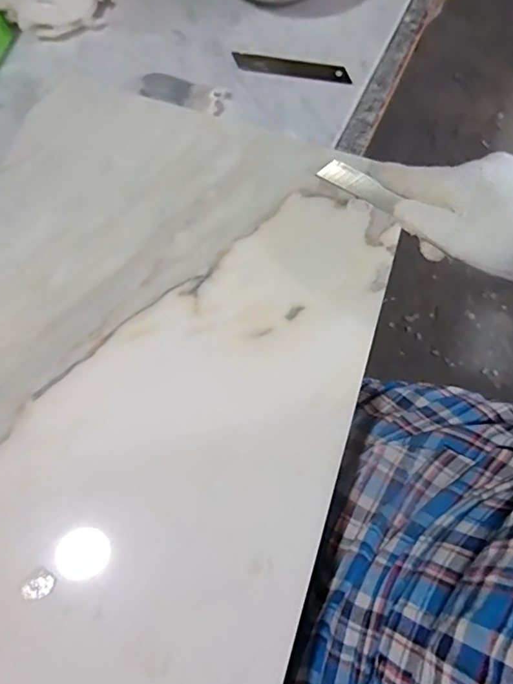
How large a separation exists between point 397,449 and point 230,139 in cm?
27.3

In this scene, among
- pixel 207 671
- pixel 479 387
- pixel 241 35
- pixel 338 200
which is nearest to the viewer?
pixel 207 671

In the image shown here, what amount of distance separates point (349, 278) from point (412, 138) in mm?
1178

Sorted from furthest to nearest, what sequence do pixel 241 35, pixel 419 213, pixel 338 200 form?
pixel 241 35 → pixel 338 200 → pixel 419 213

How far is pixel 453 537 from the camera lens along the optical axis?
12.55 inches

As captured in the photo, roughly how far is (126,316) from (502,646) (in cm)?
28.8

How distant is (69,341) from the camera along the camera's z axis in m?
0.366

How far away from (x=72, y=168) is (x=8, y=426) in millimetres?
198

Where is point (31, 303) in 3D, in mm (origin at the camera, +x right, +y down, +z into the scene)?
(-158, -28, 373)

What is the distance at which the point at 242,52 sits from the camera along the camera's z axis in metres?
0.430

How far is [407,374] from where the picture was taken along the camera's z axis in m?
1.212

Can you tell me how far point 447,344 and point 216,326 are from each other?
96.3cm

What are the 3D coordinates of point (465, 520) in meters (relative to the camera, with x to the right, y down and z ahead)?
(0.136, 0.115, 0.325)

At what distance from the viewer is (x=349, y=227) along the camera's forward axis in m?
0.378

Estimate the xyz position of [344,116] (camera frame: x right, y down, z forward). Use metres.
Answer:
(0.074, -0.188, 0.416)

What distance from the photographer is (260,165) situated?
39.7 cm

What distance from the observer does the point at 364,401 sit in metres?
0.437

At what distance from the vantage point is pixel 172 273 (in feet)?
1.223

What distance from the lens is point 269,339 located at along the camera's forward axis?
360 millimetres

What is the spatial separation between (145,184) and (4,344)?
0.153 m

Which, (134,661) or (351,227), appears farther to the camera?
(351,227)

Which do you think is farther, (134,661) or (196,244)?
(196,244)
